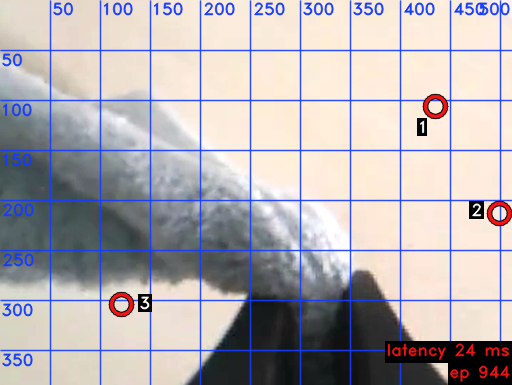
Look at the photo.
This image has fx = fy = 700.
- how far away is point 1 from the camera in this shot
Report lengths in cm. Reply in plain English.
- Roughly 56.2 centimeters.
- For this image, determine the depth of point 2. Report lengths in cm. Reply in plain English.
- 55.0 centimeters.
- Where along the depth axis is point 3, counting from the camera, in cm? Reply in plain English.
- 39.2 centimeters.
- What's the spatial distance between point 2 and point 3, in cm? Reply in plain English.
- Approximately 31.0 centimeters.
